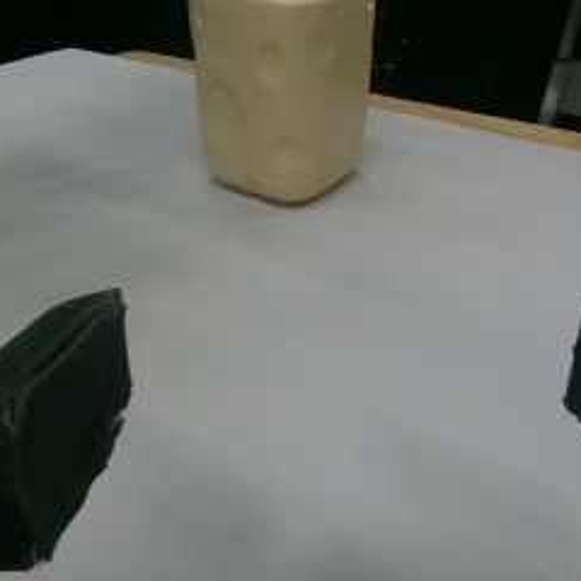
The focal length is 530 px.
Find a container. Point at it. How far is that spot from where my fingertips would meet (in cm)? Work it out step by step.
Where the fingertips would meet: at (336, 320), depth: about 11.2 cm
Container: at (284, 100), depth: about 26.9 cm
Ahead = object depth - fingertip depth = 26.9 - 11.2 = 15.7 cm
Right of the fingertips: about -1.4 cm
Down from the fingertips: about -10.3 cm
Total distance = sqrt(ahead^2 + right^2 + down^2) = sqrt(15.7^2 + (-1.4)^2 + (-10.3)^2) = 18.8 cm
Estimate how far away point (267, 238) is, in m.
0.286
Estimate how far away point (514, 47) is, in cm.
153.5
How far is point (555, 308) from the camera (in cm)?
23.6
